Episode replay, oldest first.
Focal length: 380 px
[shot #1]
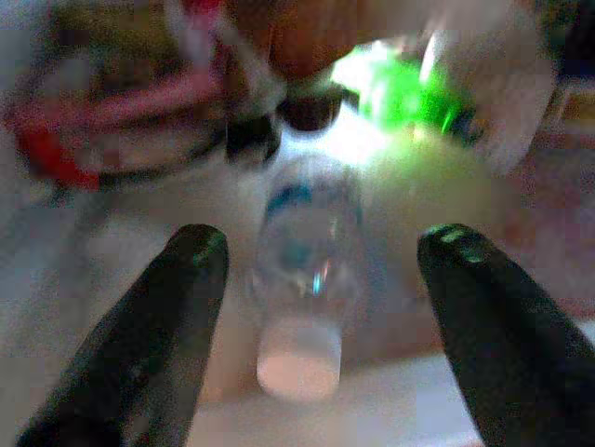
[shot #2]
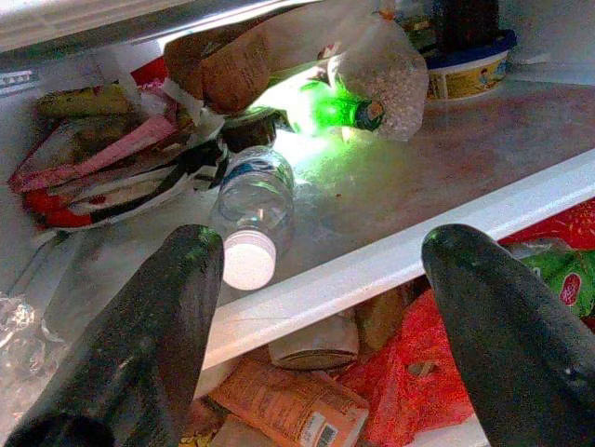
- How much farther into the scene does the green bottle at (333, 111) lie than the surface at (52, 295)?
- 12.6 cm.
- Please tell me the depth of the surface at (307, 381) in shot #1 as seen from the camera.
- 13.9 cm.
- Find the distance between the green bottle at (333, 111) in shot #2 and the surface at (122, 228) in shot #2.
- 24.5 cm.
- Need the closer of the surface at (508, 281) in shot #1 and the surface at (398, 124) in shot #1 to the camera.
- The surface at (508, 281) in shot #1.
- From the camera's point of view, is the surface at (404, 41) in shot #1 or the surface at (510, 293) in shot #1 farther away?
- The surface at (404, 41) in shot #1.
